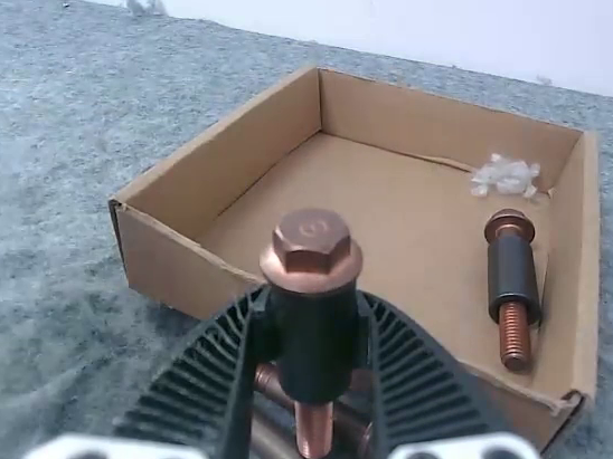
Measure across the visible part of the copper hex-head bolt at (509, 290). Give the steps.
True span ≈ 1.7 cm
Edges: (489, 291), (536, 289)
Apparent span = sqrt((536 - 489)^2 + (291 - 289)^2) = 47 px
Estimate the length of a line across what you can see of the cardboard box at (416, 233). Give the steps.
True span ≈ 15.6 cm
Edges: (185, 145), (596, 303)
Apparent span = sqrt((596 - 185)^2 + (303 - 145)^2) = 440 px
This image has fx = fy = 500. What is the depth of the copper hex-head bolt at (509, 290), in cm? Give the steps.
Distance = focal length * true span / apparent span = 500 * 1.7 / 47 = 18.1 cm
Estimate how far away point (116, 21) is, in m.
0.466
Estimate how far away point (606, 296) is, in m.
0.208
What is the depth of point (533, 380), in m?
0.165
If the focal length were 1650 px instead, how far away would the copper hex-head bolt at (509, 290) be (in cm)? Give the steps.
Distance = focal length * true span / apparent span = 1650 * 1.7 / 47 = 59.7 cm
